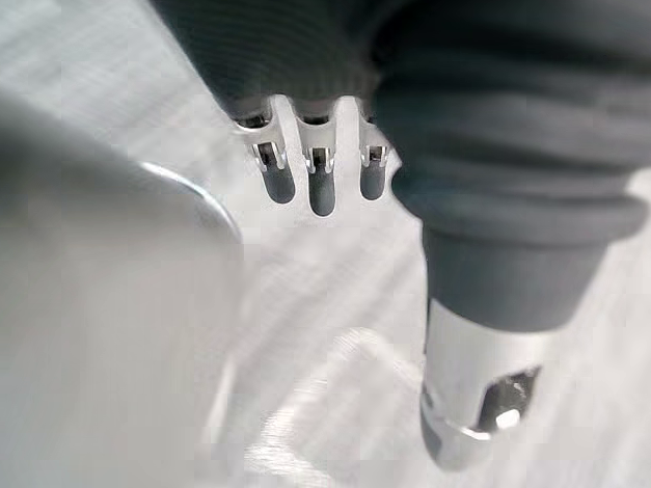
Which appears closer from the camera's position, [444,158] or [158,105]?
[444,158]

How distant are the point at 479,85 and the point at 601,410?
0.873m

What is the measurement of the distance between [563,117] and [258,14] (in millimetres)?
58

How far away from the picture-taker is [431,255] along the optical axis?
0.060m

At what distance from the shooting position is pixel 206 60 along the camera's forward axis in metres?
0.066

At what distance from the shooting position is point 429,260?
62 millimetres

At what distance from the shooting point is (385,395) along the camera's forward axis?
526 millimetres

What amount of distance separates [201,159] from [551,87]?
1.851 ft

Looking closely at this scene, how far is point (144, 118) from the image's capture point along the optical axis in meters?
0.513

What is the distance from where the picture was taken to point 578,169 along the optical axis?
0.043 metres

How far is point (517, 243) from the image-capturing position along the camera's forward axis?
4.8 centimetres

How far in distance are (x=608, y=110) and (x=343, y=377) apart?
1.734ft

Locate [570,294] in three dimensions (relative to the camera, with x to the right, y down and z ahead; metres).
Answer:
(0.042, 0.009, 0.051)

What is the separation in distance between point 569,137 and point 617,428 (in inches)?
36.71

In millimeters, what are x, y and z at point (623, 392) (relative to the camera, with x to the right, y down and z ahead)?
(645, 322, 639)

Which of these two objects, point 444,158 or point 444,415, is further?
point 444,415

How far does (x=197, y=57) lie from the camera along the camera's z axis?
0.066 m

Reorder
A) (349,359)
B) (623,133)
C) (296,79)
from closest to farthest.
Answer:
(623,133)
(296,79)
(349,359)

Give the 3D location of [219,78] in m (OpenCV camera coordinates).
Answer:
(-0.024, -0.037, 0.072)

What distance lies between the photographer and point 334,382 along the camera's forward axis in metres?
0.506

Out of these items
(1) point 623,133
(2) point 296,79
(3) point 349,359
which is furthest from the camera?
(3) point 349,359

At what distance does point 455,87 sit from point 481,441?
0.245 feet
